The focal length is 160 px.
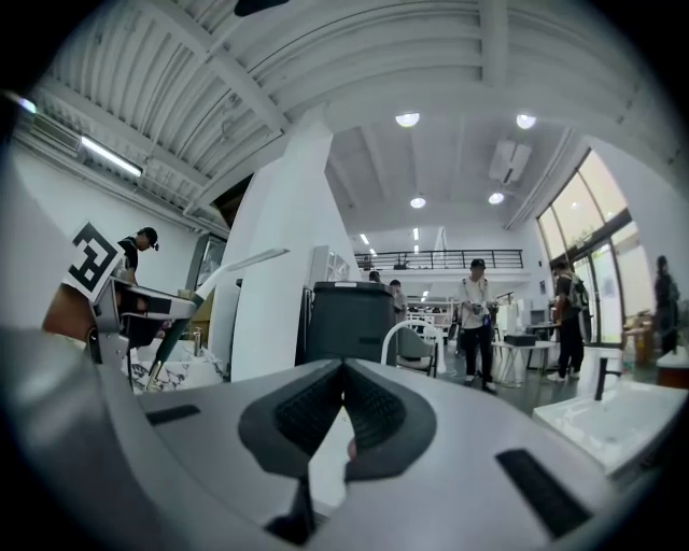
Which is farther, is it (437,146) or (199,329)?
(437,146)

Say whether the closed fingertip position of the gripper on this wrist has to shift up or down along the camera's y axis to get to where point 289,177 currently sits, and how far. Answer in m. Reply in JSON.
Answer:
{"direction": "up", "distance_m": 0.633}

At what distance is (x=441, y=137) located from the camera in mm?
3075

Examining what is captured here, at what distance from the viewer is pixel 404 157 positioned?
401.4 centimetres

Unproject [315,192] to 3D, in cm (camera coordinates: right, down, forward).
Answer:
(-19.7, -56.4, 99.1)

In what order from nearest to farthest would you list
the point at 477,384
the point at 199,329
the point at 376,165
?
the point at 199,329 → the point at 477,384 → the point at 376,165

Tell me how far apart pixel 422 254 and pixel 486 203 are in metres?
3.167

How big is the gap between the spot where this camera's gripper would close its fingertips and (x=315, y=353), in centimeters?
92.1

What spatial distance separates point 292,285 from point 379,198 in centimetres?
614.8

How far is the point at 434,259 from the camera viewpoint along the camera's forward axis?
5.686 m

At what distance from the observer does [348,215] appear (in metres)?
6.533

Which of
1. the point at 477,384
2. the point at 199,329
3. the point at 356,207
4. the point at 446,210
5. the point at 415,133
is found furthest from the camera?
the point at 356,207

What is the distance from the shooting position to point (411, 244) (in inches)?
239.83

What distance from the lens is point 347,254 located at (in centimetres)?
350.9

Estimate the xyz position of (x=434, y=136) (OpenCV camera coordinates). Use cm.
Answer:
(230.2, -368.4, 311.9)

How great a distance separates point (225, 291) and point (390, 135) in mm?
5033

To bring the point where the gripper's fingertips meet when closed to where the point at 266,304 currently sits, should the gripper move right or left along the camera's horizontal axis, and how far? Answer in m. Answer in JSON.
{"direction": "left", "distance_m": 0.331}

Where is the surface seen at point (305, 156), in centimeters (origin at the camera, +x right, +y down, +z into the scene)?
(-25.6, -76.3, 87.0)

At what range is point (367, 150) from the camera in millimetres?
4059

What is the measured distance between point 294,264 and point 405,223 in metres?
5.866

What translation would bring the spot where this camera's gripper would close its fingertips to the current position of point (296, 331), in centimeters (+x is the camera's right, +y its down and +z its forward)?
(-25.3, 23.5, 71.0)

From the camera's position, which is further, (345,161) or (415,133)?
(345,161)

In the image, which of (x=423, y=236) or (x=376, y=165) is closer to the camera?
(x=376, y=165)

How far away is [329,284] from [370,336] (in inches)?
14.53

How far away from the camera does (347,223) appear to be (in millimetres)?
6514

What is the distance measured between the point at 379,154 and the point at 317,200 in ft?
15.022

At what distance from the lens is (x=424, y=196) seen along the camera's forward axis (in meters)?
5.217
